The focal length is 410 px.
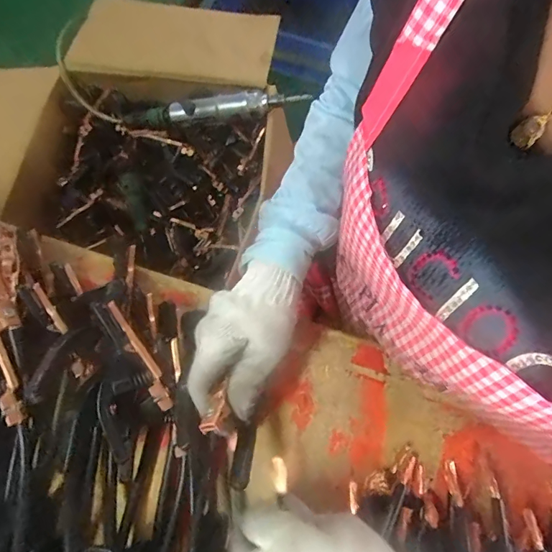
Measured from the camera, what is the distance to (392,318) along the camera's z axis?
0.31 meters

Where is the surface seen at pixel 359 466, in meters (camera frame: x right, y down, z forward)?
(0.071, 0.163, 0.351)

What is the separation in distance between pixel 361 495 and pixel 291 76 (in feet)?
3.92

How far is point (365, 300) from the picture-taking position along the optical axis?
348 millimetres

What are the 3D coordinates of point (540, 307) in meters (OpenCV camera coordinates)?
(0.127, 0.015, 0.197)

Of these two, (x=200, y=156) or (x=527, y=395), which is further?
(x=200, y=156)

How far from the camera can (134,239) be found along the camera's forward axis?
2.127ft

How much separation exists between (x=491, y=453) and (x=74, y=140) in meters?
0.73

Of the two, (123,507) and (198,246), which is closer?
(123,507)

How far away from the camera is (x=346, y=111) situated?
0.36 meters

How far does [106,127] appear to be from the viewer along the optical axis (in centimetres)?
68.0

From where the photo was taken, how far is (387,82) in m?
0.25

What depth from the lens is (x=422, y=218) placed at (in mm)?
238

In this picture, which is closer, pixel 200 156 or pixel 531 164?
pixel 531 164

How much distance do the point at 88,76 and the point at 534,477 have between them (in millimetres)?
800

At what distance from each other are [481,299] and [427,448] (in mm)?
192

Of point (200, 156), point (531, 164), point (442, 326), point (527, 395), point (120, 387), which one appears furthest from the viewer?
point (200, 156)

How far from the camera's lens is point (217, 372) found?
31.3 centimetres

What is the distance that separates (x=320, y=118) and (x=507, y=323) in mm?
242

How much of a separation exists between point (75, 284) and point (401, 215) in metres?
0.31

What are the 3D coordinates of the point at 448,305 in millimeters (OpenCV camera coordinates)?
(101, 17, 239)

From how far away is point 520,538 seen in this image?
1.076 ft

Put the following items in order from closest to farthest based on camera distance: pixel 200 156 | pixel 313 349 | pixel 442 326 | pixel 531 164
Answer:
pixel 531 164 → pixel 442 326 → pixel 313 349 → pixel 200 156
